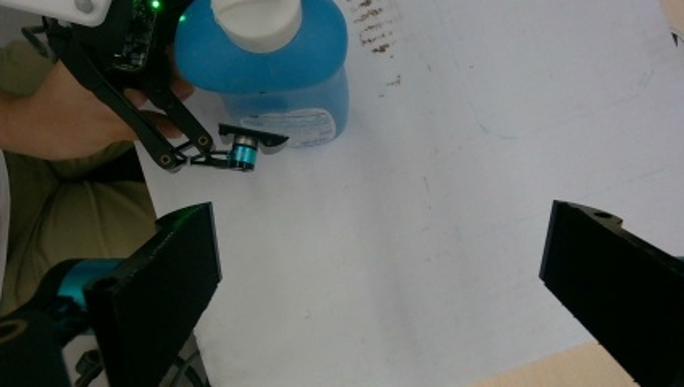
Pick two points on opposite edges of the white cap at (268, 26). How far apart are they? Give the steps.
Actual size ~ 2.8 cm
Edges: (221, 26), (299, 26)
Apparent size = 299 - 221 = 78 px
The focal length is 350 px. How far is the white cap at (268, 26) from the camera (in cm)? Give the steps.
Depth = focal length * actual size / apparent size = 350 * 2.8 / 78 = 12.6 cm
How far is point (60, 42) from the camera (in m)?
0.176
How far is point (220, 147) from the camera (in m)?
0.313
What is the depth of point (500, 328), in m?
0.306
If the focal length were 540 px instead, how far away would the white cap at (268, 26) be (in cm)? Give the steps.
Depth = focal length * actual size / apparent size = 540 * 2.8 / 78 = 19.4 cm
